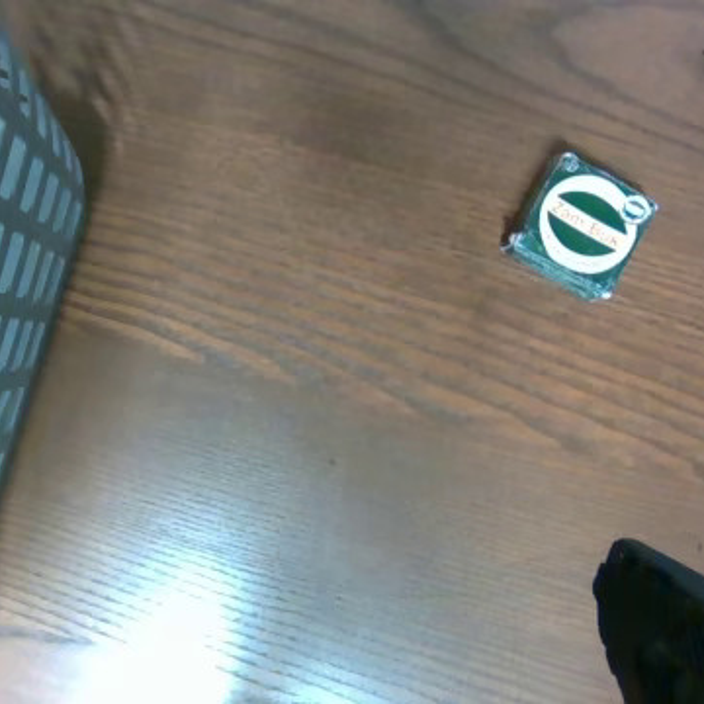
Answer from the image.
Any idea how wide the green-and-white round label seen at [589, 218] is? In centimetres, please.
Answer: 5.6cm
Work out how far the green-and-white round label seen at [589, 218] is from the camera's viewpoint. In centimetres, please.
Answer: 35.7cm
